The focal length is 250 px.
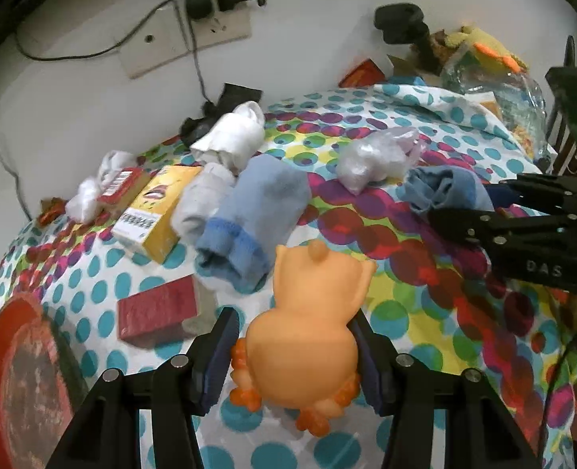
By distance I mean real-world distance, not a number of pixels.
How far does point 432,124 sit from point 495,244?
9.66 inches

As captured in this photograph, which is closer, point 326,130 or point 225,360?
point 225,360

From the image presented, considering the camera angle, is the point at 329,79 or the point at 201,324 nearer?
the point at 201,324

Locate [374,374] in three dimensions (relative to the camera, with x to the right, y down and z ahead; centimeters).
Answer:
(2.9, 4.6, 6.8)

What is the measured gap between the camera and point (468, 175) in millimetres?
124

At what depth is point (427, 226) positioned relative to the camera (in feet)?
0.553

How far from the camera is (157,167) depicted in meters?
0.275

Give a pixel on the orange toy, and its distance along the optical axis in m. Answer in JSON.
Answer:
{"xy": [309, 330], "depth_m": 0.088}

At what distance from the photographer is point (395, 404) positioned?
0.186 ft

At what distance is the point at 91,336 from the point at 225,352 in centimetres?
15.6

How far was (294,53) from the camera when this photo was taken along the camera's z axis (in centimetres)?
29.4

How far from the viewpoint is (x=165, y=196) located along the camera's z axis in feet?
0.605

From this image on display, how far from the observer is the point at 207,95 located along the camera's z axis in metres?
0.296

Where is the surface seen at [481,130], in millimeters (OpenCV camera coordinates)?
(259, -147, 235)

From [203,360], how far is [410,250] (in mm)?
147

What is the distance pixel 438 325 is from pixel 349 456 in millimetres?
93

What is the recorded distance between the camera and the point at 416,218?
0.175m

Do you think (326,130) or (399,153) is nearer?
(399,153)
